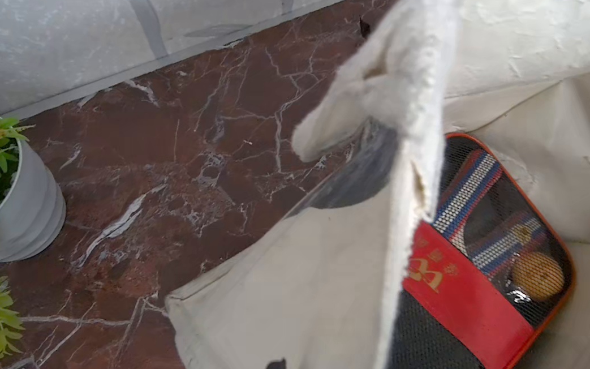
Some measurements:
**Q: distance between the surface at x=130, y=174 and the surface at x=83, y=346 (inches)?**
approx. 7.2 inches

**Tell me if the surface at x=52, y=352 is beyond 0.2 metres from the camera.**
yes

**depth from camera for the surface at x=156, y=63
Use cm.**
approx. 55.2 centimetres

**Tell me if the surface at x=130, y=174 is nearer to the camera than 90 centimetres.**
yes

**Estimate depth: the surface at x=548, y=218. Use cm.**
approx. 35.0 centimetres

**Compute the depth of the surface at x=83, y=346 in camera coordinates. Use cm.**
approx. 40.0 centimetres

